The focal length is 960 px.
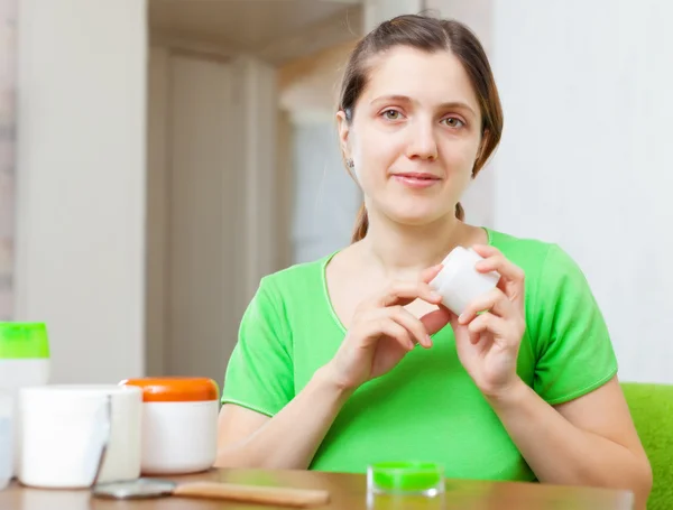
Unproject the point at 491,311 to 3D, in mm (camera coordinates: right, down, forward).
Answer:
(144, 52, 889)

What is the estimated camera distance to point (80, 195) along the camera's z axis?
2783 mm

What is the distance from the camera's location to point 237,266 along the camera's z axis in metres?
4.08

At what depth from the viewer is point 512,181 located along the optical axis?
2.67 m

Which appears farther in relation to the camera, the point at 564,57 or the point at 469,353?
the point at 564,57

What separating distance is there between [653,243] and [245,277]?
7.38 ft

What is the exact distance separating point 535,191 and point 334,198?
72.2 inches

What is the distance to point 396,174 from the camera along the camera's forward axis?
1.10 metres

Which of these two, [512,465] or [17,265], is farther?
[17,265]

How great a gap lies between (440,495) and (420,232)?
21.7 inches

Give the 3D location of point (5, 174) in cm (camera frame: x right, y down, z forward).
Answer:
(-94, -23, 273)

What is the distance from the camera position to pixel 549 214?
2.47 meters

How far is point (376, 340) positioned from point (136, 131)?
6.74ft

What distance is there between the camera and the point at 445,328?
111 centimetres

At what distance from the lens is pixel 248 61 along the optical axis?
13.4 ft

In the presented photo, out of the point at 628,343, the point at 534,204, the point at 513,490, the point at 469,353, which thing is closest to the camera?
the point at 513,490

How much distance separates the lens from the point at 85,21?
281 centimetres

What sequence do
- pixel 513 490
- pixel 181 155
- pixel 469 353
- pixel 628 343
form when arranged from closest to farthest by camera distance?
1. pixel 513 490
2. pixel 469 353
3. pixel 628 343
4. pixel 181 155

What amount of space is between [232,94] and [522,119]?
1785 millimetres

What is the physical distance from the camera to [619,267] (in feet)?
7.19

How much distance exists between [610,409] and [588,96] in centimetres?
145

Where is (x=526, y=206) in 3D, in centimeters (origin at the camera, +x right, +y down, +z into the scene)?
(51, -13, 258)
